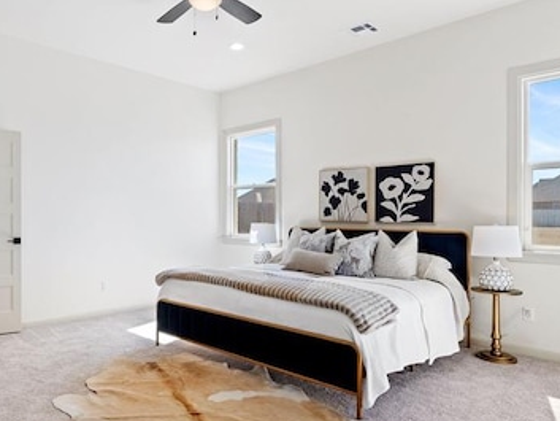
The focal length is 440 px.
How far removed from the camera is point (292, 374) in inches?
119

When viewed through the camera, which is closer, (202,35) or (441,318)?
(441,318)

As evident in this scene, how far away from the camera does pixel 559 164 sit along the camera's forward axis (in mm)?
4274

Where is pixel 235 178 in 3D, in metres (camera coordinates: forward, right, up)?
(6.73, -0.73, 0.48)

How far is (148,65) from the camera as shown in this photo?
5.35 metres

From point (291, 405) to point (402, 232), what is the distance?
2636 mm

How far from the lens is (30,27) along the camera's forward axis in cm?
407

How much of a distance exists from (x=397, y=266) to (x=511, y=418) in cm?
150

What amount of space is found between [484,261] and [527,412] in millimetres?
1693

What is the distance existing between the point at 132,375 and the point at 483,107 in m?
3.97

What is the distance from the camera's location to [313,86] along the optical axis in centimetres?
574

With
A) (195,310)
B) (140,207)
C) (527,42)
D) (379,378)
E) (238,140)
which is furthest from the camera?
(238,140)

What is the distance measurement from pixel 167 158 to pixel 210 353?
3100 mm

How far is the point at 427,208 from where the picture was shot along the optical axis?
4854mm

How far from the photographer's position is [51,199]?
4.60m

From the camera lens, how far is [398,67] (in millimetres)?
5062

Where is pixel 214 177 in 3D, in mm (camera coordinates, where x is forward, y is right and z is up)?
(6712, -1050, 513)

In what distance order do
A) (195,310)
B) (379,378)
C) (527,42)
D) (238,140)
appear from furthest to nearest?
(238,140) > (527,42) > (195,310) > (379,378)

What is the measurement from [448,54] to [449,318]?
259 cm

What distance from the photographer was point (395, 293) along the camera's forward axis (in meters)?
3.46

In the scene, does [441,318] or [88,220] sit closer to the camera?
[441,318]

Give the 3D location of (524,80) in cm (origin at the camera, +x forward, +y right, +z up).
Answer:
(442, 210, 115)
